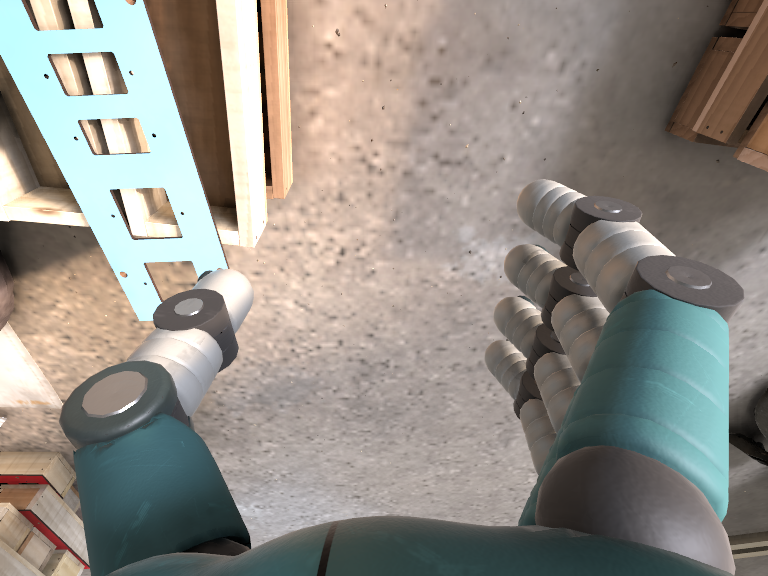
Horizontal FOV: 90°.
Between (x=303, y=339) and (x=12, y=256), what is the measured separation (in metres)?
0.363

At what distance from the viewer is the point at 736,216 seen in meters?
0.454

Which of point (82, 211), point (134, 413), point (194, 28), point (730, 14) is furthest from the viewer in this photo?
point (730, 14)

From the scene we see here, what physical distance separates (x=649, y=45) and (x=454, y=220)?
9.28 inches

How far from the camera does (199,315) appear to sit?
116 mm

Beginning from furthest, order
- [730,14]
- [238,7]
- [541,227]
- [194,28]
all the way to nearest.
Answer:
[730,14] → [194,28] → [238,7] → [541,227]

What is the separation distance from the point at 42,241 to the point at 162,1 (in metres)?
0.381

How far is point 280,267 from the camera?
0.484 metres

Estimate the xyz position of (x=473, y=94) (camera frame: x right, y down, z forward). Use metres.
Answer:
(0.087, -0.187, 0.374)

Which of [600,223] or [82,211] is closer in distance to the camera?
[600,223]

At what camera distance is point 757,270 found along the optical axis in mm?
500

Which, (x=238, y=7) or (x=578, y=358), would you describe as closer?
(x=578, y=358)

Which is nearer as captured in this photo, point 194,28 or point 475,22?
point 194,28

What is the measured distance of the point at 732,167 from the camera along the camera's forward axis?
0.420 m

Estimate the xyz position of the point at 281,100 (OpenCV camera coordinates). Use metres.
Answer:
(-0.080, -0.146, 0.301)

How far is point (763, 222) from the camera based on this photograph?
46.0 centimetres

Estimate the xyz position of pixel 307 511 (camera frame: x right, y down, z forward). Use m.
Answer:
(-0.169, 0.493, 0.852)

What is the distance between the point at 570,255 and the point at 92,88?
257 mm

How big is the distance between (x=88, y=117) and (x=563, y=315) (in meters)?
0.265

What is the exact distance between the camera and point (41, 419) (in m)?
0.650

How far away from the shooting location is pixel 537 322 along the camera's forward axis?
13.5cm

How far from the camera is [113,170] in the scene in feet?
0.775

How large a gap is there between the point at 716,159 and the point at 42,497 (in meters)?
1.104
